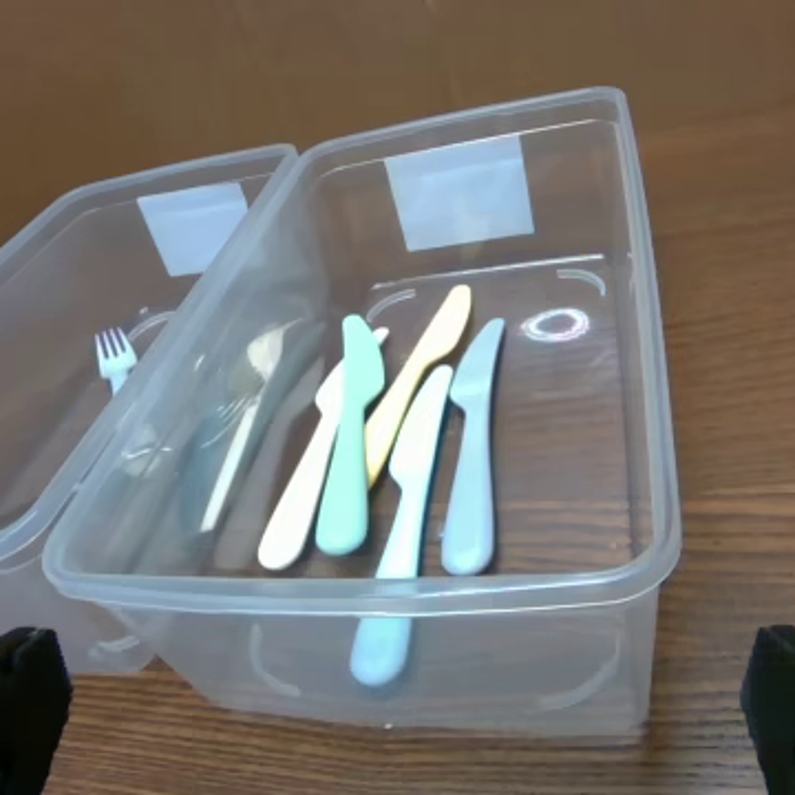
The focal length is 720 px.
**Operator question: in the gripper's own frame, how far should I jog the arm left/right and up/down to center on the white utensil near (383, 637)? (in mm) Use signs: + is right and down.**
-4, 68

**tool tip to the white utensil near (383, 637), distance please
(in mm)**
102

